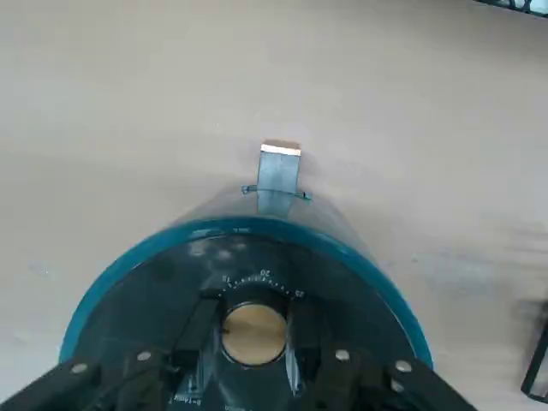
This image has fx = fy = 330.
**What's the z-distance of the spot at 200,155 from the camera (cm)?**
~42.7cm

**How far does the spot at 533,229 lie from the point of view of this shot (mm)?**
~418mm

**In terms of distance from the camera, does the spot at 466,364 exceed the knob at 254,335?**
yes

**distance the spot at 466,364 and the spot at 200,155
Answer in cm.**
~45.1cm

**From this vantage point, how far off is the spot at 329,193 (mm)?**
~426mm

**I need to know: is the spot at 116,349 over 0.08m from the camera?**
yes

